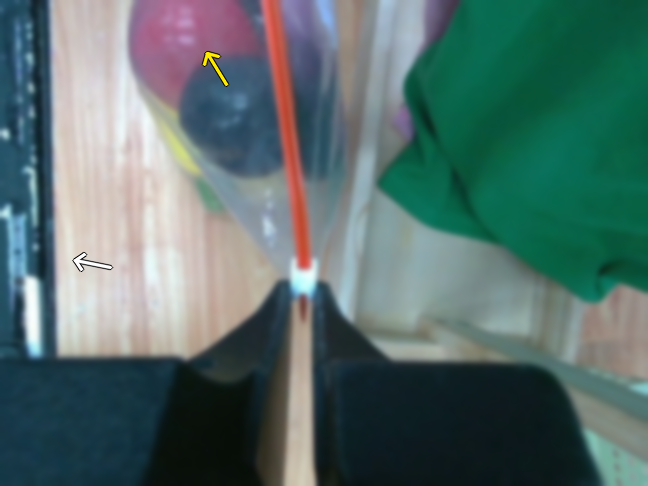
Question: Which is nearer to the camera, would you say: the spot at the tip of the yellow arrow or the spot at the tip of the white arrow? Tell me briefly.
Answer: the spot at the tip of the yellow arrow

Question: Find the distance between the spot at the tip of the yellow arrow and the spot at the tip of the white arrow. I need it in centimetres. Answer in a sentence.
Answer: That's roughly 23.0 cm.

